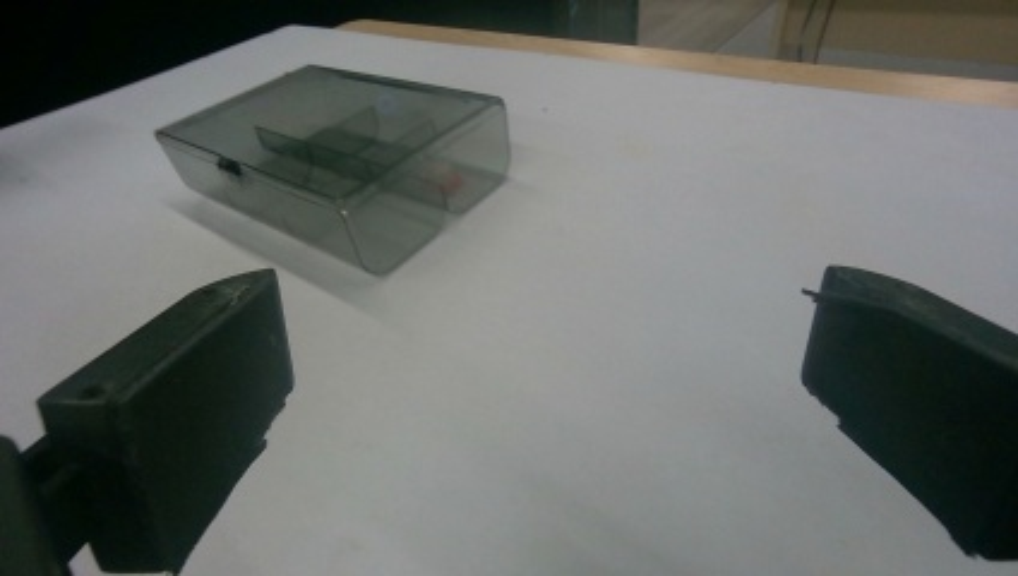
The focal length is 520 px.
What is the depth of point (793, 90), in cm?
36.8
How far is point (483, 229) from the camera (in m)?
0.287
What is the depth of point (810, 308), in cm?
21.4
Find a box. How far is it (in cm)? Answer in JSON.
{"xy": [382, 138], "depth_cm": 27.9}
